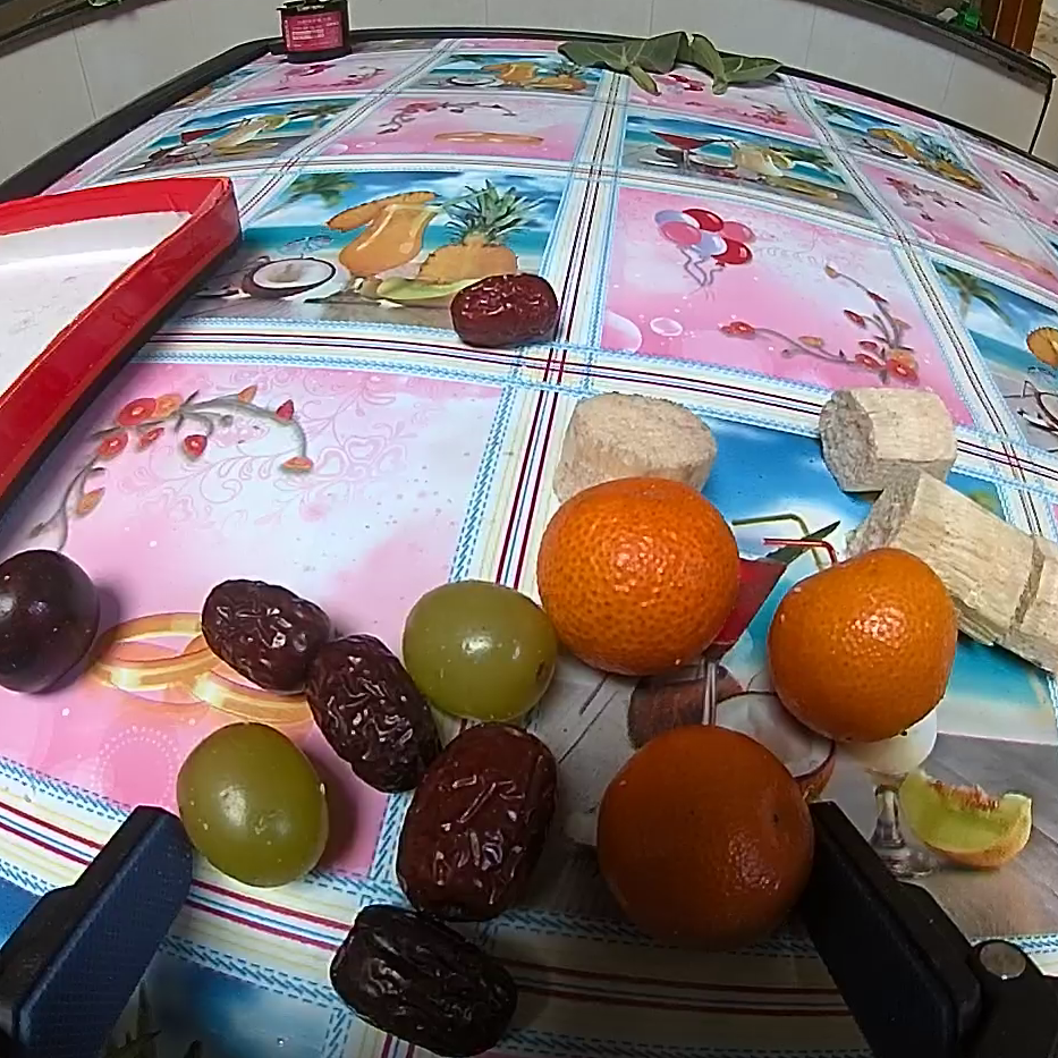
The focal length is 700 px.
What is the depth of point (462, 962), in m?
0.09
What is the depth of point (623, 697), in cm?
12.6
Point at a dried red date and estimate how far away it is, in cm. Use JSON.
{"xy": [477, 819], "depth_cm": 9.4}
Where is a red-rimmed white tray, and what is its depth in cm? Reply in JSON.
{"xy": [6, 291], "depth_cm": 22.4}
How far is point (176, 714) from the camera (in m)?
0.12
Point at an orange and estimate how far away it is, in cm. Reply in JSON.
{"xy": [704, 839], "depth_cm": 8.5}
